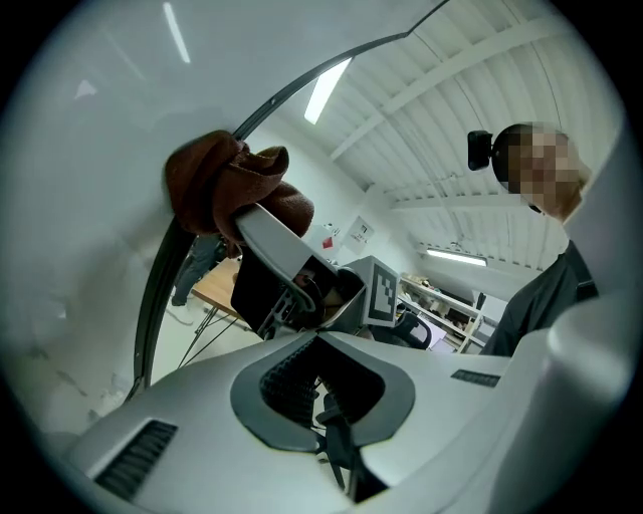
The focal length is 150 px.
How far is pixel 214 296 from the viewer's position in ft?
1.92

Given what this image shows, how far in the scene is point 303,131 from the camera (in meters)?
2.11

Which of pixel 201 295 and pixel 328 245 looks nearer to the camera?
pixel 201 295

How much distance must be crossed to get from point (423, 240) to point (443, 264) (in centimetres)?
85.3

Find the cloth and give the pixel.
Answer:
[226,185]

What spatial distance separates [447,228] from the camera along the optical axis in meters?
2.33

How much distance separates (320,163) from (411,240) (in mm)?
2726

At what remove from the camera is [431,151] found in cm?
130.3

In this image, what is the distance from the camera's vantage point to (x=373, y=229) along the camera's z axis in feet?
9.25

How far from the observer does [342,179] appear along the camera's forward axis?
251.7cm

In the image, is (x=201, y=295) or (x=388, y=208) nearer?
(x=201, y=295)

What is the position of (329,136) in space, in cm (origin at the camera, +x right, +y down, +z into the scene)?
(16.5, -189.8, 207.7)

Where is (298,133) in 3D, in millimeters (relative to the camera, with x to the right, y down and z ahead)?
(-325, -1988, 2094)

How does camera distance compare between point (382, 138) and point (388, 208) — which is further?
point (388, 208)

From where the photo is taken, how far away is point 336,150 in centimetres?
212.2

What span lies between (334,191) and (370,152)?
0.87 meters

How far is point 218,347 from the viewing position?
1074mm

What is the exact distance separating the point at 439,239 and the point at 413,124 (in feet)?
8.40
